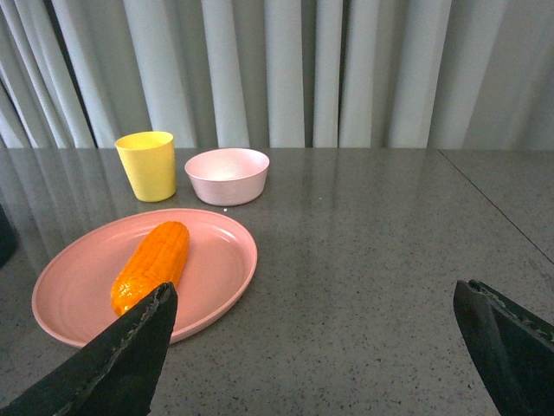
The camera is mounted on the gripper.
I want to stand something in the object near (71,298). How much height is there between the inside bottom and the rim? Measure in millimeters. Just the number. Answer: 22
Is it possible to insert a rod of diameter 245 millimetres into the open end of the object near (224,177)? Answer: No
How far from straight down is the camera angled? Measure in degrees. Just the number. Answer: 61
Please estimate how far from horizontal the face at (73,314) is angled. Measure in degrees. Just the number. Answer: 15
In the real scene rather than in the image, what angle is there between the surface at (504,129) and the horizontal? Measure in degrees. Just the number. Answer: 86
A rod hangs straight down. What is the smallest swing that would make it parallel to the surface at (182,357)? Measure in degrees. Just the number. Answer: 90
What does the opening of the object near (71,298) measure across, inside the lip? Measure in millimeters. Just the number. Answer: 194
